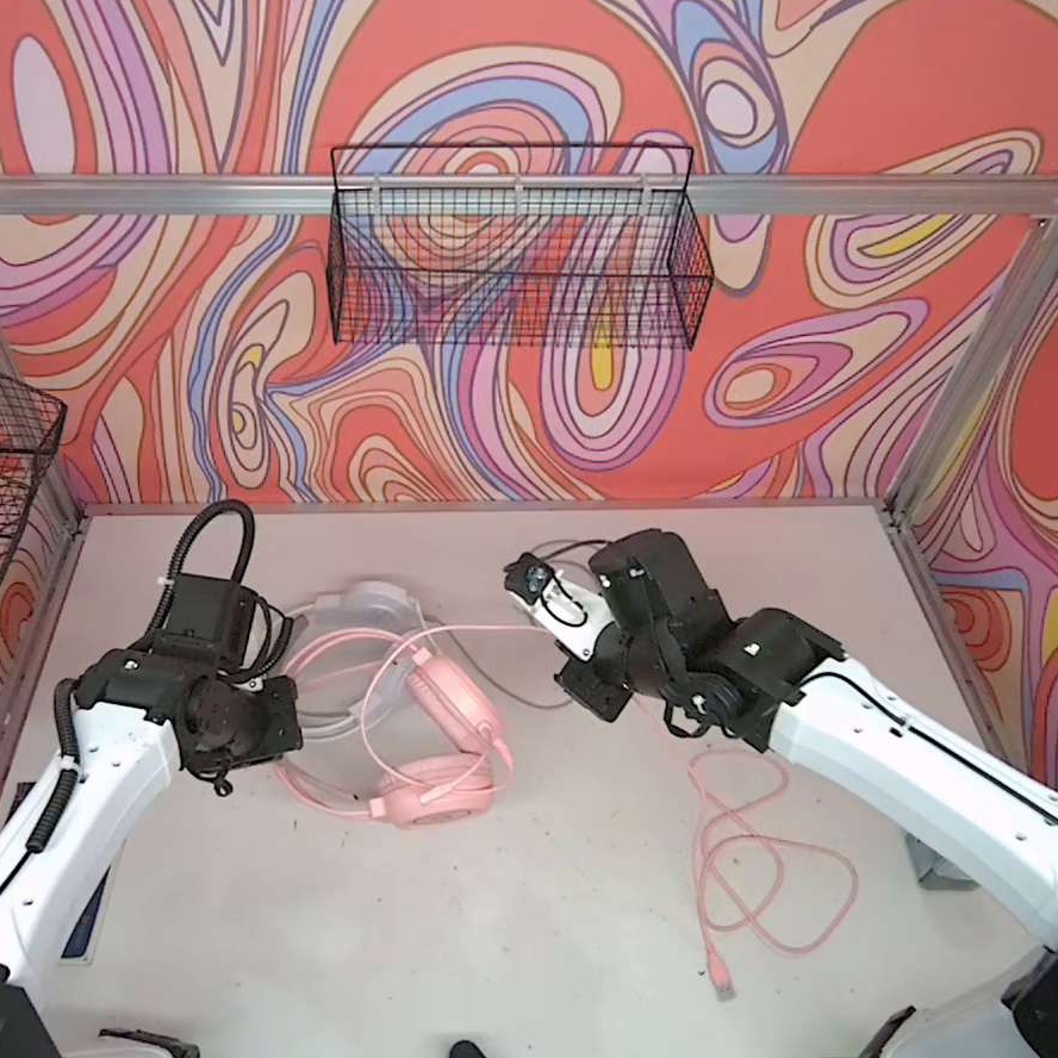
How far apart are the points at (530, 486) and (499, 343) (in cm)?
23.5
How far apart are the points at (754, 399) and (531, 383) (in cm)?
30.1
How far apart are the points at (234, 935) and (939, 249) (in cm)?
108.6
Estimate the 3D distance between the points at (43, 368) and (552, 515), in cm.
70.1
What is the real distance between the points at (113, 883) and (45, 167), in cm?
74.9
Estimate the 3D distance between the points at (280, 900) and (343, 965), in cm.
9.4
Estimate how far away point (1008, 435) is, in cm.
106.8
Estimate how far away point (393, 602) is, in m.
1.017
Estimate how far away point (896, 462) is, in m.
1.248
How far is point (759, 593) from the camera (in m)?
1.147
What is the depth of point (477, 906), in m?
0.877
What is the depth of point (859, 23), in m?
0.842
